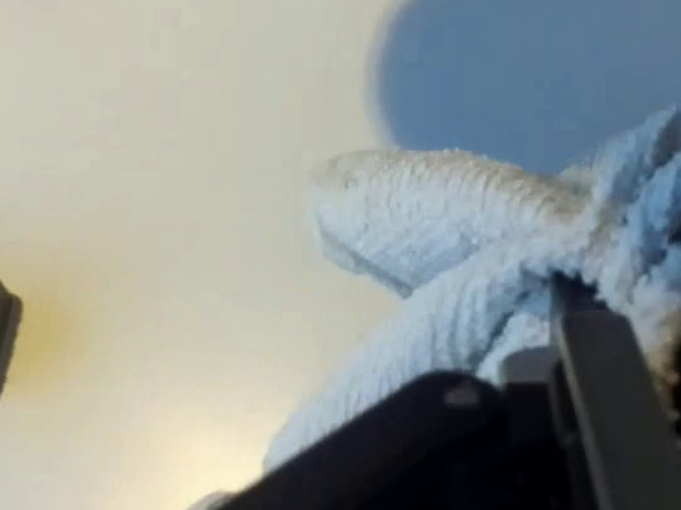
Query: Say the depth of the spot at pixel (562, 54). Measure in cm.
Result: 42.6
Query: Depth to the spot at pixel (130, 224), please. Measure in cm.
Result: 41.1
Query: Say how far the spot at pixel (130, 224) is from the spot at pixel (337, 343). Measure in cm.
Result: 10.8
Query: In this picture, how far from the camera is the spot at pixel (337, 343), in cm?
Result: 37.4
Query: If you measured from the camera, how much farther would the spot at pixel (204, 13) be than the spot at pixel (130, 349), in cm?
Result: 7.3
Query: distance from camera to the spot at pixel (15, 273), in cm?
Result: 40.8
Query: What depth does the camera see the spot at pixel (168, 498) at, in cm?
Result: 35.8
